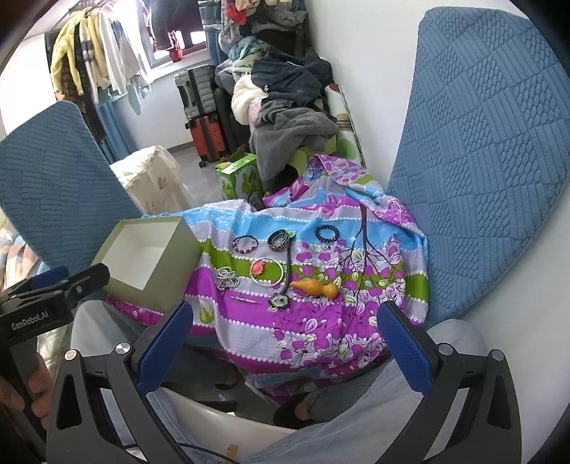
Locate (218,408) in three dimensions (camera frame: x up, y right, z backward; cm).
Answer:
(-50.9, -19.4, -49.0)

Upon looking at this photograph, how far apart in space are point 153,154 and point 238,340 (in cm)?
82.8

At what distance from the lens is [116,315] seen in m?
0.341

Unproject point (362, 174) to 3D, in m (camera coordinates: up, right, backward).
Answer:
(0.195, 0.244, -0.619)

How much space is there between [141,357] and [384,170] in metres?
0.776

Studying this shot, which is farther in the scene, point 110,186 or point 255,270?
point 110,186

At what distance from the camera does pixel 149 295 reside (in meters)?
0.314

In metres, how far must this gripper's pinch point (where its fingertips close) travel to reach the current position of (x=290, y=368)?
0.257

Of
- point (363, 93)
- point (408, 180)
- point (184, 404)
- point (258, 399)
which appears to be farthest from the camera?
point (363, 93)

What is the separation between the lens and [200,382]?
1.649 ft

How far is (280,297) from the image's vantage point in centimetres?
38.0

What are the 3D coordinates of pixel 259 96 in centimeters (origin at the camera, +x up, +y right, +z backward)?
(72.0, -11.7, -93.9)

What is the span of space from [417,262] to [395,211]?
0.128 metres

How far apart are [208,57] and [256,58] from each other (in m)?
0.786

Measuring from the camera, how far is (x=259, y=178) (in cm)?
100.6

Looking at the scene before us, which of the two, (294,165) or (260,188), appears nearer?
(294,165)

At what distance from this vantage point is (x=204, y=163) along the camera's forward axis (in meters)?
1.699

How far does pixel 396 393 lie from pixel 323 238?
34.6cm

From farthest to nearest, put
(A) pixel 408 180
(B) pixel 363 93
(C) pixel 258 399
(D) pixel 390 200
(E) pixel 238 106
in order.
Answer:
1. (E) pixel 238 106
2. (B) pixel 363 93
3. (C) pixel 258 399
4. (D) pixel 390 200
5. (A) pixel 408 180

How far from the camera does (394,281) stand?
1.159 ft

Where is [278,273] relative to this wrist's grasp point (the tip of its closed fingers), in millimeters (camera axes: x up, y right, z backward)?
(-32, -11, -298)

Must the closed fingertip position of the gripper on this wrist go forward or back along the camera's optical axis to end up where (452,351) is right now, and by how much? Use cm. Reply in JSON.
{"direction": "back", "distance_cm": 7.2}

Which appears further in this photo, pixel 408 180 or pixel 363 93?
pixel 363 93

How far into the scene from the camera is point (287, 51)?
1.036m

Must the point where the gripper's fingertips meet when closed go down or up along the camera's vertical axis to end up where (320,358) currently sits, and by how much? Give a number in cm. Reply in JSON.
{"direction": "down", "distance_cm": 15.5}

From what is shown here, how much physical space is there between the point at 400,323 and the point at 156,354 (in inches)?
4.26

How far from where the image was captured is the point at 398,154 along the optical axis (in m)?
0.418
